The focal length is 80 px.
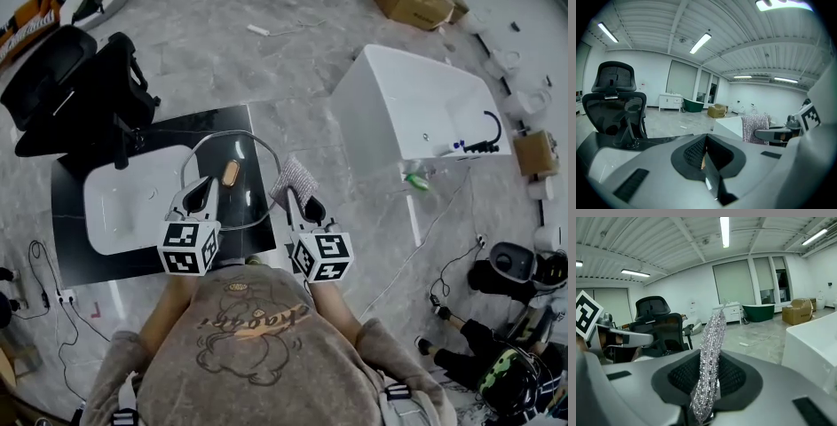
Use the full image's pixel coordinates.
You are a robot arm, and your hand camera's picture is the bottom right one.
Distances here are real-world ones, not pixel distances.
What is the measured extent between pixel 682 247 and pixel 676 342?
2696 mm

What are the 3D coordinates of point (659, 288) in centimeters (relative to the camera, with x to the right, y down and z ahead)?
(-238.5, -159.0, 366.1)

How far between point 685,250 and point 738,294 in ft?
8.48

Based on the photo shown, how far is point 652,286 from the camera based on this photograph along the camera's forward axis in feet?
12.22

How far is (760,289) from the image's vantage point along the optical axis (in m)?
2.96

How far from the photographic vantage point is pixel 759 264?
2645 millimetres

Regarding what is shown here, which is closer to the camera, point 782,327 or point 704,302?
point 782,327

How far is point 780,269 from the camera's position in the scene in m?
2.44

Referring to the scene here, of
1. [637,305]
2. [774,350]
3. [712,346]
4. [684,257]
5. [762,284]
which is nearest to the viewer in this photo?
[712,346]

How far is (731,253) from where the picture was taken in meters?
2.55

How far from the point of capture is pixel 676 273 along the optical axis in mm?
3325

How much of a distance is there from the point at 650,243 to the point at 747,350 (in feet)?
11.21

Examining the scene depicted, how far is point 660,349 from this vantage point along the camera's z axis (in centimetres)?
52.2

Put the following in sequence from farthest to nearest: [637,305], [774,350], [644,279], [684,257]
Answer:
[644,279] → [684,257] → [774,350] → [637,305]

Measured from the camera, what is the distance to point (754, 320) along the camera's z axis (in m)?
2.73

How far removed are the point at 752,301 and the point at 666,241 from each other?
369.5 cm

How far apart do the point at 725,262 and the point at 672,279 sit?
8.331 feet

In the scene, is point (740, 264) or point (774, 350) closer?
point (774, 350)

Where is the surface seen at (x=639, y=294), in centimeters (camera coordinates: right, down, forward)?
(-363.2, -134.9, 361.8)

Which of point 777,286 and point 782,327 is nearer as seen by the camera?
point 782,327

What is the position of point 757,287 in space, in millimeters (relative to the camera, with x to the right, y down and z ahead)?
(2118, -1356, 2863)

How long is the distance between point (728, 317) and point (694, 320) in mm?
1261

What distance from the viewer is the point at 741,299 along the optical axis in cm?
319.9
